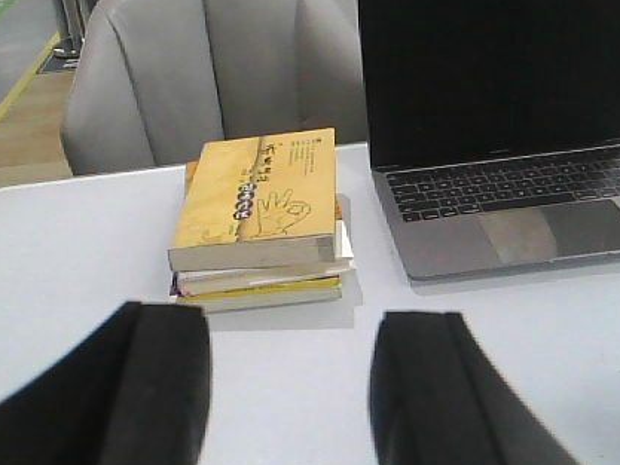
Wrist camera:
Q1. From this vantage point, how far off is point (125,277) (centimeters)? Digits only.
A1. 70.9

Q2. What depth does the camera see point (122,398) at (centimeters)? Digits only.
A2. 9.1

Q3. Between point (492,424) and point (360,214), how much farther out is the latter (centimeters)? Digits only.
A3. 68.0

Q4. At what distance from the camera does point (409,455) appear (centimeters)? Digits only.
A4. 8.6

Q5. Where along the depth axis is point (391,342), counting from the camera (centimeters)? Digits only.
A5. 10.6

